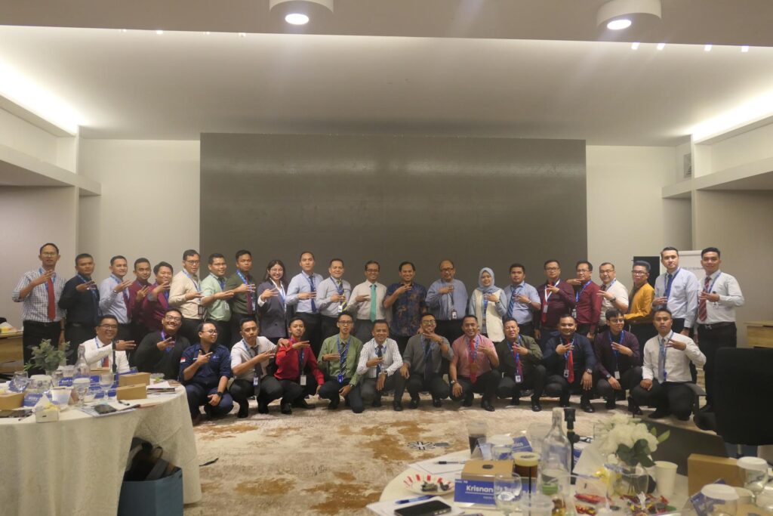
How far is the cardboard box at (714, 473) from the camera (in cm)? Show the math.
Endpoints: (687, 474), (742, 474)
True size ≈ 17.9 cm
Size in the image = 742 − 687 = 55 px
Focal length ≈ 600 px
Depth = focal length × true size / size in the image = 600 × 17.9 / 55 = 195.3 cm
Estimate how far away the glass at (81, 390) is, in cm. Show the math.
Endpoints: (81, 377), (79, 403)
True size ≈ 15.1 cm
Size in the image = √((81 − 79)² + (403 − 377)²) = 26 px
Depth = focal length × true size / size in the image = 600 × 15.1 / 26 = 348.5 cm
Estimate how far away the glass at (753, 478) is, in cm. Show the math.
Endpoints: (756, 456), (756, 500)
True size ≈ 13.3 cm
Size in the image = 500 − 456 = 44 px
Depth = focal length × true size / size in the image = 600 × 13.3 / 44 = 181.4 cm
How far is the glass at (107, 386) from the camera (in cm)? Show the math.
Endpoints: (106, 369), (106, 399)
True size ≈ 17.8 cm
Size in the image = 399 − 369 = 30 px
Depth = focal length × true size / size in the image = 600 × 17.8 / 30 = 356.0 cm
